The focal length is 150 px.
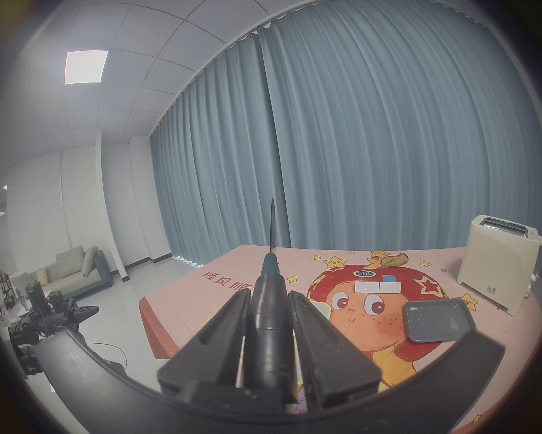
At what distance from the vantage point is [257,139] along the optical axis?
1.184 metres

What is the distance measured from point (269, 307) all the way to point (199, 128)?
6.858ft

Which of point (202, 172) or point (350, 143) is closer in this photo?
point (350, 143)

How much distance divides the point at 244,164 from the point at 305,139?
0.614m

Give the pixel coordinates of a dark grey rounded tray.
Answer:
(438, 319)

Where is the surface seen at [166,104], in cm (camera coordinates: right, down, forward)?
(-180.3, -193.4, 181.6)

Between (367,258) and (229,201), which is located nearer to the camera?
(367,258)

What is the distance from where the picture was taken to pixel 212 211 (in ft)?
5.708

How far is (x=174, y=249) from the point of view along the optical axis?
9.102 feet

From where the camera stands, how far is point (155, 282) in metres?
1.885

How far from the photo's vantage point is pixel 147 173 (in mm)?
2569

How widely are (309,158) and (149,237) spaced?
350.7 centimetres

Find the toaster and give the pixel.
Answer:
[500,263]

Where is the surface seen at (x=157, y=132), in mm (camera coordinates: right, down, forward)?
(-2290, -1714, 2264)

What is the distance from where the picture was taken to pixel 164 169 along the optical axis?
2258 millimetres

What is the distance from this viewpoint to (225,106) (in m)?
1.276

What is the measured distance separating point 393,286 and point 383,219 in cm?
75.3

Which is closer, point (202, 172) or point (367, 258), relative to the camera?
point (367, 258)

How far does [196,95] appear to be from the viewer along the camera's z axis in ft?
4.895
